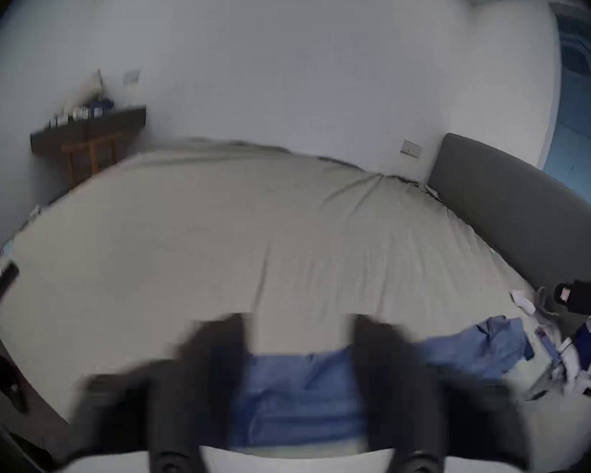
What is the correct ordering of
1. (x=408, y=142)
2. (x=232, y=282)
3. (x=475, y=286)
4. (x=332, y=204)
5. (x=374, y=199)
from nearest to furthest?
(x=232, y=282) → (x=475, y=286) → (x=332, y=204) → (x=374, y=199) → (x=408, y=142)

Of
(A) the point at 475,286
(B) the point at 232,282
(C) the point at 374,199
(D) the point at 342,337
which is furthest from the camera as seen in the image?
(C) the point at 374,199

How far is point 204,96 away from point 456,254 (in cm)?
164.0

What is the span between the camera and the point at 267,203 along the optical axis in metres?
0.644

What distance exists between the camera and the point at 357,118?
1183 mm

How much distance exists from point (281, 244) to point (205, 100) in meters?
1.236

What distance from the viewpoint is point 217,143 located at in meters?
1.172

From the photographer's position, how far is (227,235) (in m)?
0.478

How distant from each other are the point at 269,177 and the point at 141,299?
0.678 meters

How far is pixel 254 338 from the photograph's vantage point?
0.946ft

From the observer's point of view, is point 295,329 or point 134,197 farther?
point 134,197

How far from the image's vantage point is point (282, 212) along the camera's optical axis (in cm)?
61.9

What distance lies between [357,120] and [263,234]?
1.142m

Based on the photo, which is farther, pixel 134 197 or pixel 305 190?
pixel 305 190

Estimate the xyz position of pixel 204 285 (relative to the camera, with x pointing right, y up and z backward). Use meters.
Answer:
(-0.168, -0.091, -0.348)

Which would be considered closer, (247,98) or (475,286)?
(475,286)

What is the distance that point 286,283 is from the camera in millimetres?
393

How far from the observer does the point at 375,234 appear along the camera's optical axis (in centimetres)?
61.9

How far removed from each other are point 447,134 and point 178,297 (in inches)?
71.52

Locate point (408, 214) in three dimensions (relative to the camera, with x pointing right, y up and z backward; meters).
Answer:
(0.507, 0.094, -0.825)

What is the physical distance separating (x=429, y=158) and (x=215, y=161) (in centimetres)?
152.6

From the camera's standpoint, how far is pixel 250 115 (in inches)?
45.98

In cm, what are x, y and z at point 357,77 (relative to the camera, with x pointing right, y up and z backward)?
(39.5, 101.6, -101.5)
